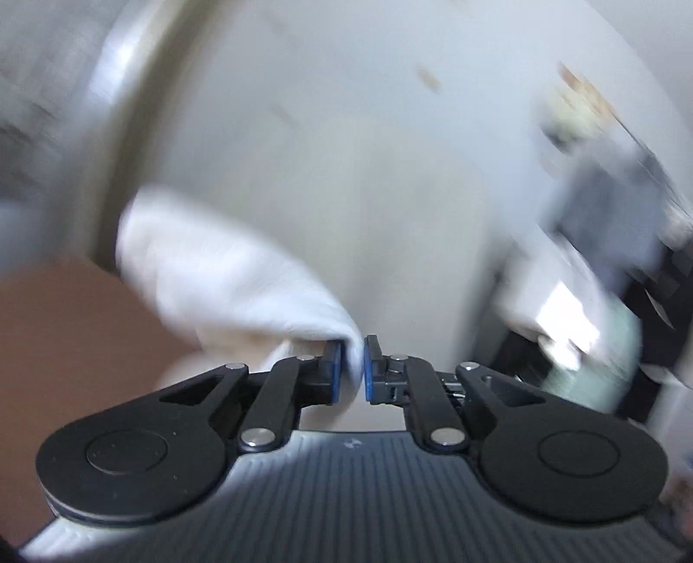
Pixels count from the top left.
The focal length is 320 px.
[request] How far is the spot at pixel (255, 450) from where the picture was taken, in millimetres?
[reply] Somewhere near 60mm.
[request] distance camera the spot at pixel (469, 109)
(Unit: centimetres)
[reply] It's roughly 108.6cm from the lens.
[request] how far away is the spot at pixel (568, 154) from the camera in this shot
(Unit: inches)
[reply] It's about 45.4in away.
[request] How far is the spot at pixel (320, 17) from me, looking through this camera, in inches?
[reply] That's 37.2in.
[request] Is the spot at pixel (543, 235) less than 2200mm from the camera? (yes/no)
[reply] Yes
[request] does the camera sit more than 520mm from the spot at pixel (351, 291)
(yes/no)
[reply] Yes
